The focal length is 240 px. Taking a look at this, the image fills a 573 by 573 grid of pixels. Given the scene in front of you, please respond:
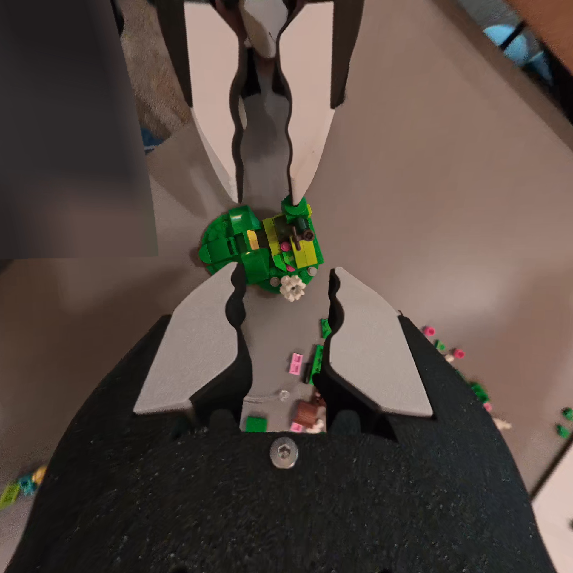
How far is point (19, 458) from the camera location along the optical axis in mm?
189

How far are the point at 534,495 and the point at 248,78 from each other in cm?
42.2

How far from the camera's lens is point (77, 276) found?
0.659 feet

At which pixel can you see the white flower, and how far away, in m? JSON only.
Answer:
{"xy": [292, 288], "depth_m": 0.182}

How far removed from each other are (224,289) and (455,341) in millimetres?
204

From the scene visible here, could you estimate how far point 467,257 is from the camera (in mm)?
211

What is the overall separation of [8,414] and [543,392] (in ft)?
1.444

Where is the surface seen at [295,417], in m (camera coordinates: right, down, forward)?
(0.008, 0.105, 0.192)

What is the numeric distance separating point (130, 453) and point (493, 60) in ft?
1.221

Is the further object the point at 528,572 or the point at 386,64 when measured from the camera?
the point at 386,64

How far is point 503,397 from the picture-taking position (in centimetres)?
20.3

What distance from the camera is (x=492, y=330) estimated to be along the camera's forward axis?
0.678 feet

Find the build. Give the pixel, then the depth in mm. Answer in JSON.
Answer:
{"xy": [263, 245], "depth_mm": 199}

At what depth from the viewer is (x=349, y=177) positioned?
0.698 ft

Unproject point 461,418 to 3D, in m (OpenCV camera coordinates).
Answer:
(0.043, 0.033, 0.059)

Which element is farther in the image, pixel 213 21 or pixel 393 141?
pixel 393 141

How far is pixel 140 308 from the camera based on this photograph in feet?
0.659

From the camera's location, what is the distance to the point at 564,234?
0.700 feet

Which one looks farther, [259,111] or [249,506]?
[259,111]
